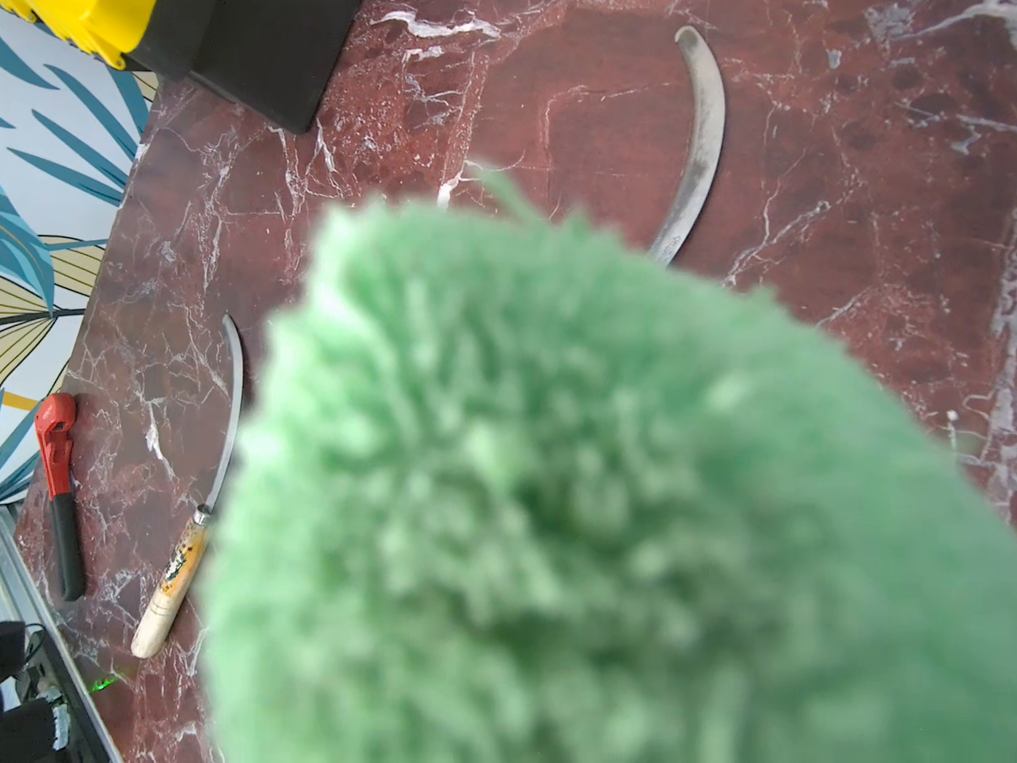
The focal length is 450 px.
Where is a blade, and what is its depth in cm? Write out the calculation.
Position in the image: (706, 77)
Opposite edges: (679, 250), (704, 42)
Apparent span = √((704 − 679)² + (250 − 42)²) = 209 px
Physical span ≈ 11.0 cm
Distance = focal length × physical span ÷ apparent span = 450 × 11.0 ÷ 209 = 23.7 cm
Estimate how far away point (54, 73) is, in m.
0.510
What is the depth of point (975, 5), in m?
0.195
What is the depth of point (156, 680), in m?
0.411
